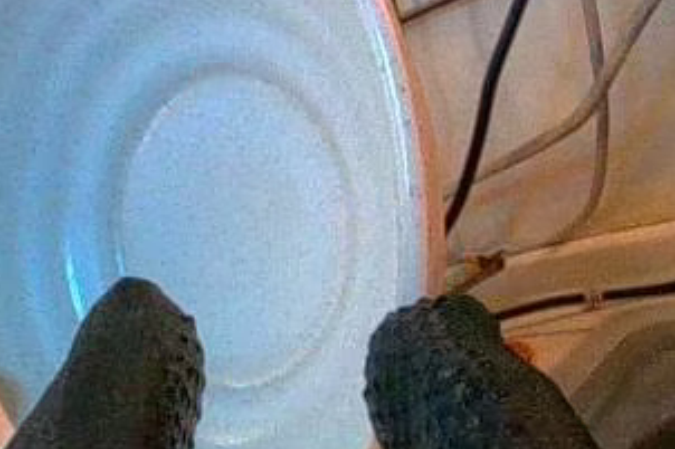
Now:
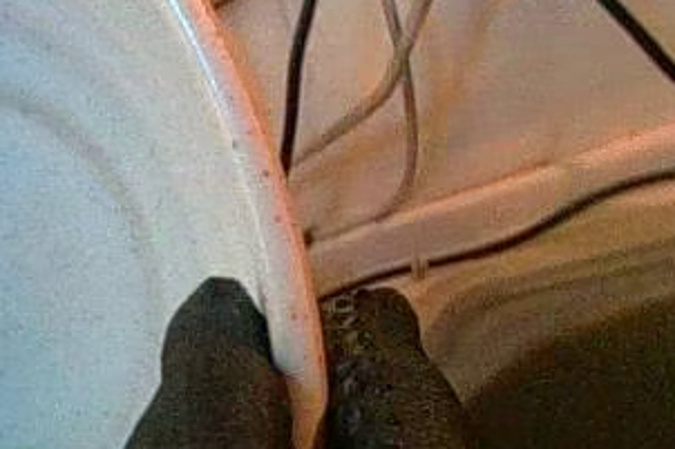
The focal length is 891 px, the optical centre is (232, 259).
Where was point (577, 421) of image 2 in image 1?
out of view
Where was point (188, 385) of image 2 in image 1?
on the gripper
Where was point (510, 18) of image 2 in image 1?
out of view
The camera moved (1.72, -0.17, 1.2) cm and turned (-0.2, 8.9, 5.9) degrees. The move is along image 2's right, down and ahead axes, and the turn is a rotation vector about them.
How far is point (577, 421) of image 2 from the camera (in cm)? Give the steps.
In image 1: out of view, so can't triangulate
Estimated depth ≈ 38.5 cm
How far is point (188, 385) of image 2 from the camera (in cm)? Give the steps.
In image 1: it moves with the camera, so can't triangulate
Estimated depth ≈ 7.2 cm
